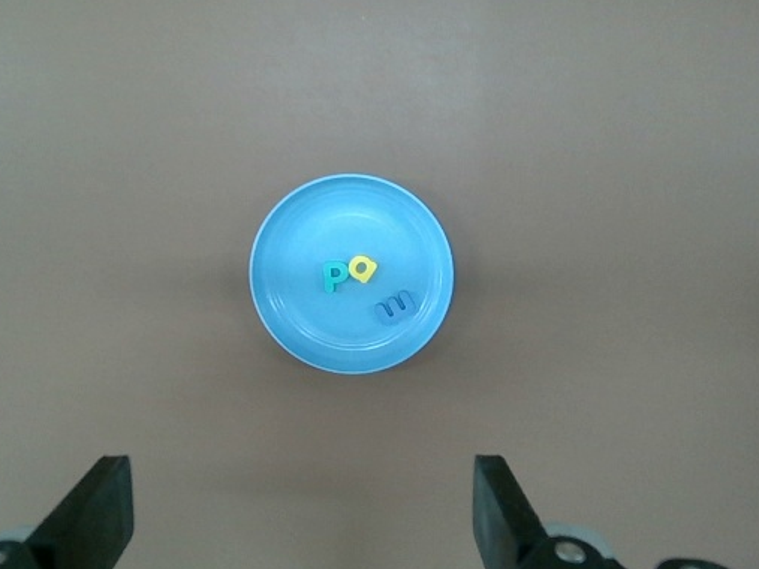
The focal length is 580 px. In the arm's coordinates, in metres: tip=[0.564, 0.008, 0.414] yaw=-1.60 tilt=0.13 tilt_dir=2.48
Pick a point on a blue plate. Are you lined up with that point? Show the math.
Blue plate: at (352, 258)
Going straight down, the gripper lands at: (362, 231)
Error right in the image ~ -0.010 m
Error up in the image ~ -0.026 m
Image right, in the arm's axes = (cos(yaw), sin(yaw)) = (cos(-1.60), sin(-1.60)) = (-0.029, -1.000)
Image up, in the arm's axes = (-sin(yaw), cos(yaw)) = (1.000, -0.029)
Move = error right * image right + error up * image up = -0.010 * (-0.029, -1.000) + (-0.026) * (1.000, -0.029) = (-0.026, 0.011) m
Goal = tip + move = (0.564, 0.008) + (-0.026, 0.011) = (0.538, 0.019) m
Distance to move = sqrt((-0.026)**2 + 0.011**2) = 0.028 m
Lined up (within 0.02 m)? 0.028 >= 0.02, so no
